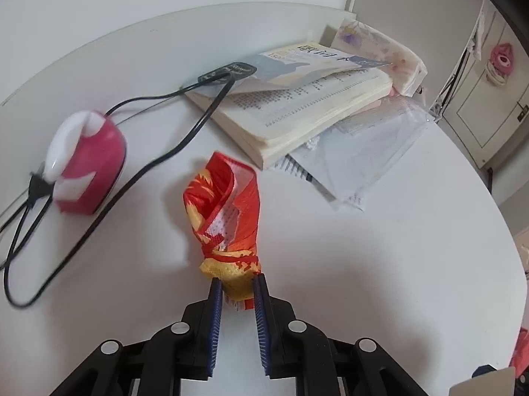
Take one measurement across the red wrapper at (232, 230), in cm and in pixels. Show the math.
True size ≈ 3.6 cm
Edges: (192, 230), (258, 230)
Size in the image = 258 − 192 = 66 px
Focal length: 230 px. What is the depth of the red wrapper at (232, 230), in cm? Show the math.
Distance from the camera = focal length × true size ÷ size in the image = 230 × 3.6 ÷ 66 = 12.5 cm
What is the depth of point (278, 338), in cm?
7.6
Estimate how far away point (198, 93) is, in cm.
18.4
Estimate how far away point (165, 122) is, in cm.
20.2
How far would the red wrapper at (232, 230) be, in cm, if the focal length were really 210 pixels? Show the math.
Distance from the camera = focal length × true size ÷ size in the image = 210 × 3.6 ÷ 66 = 11.5 cm
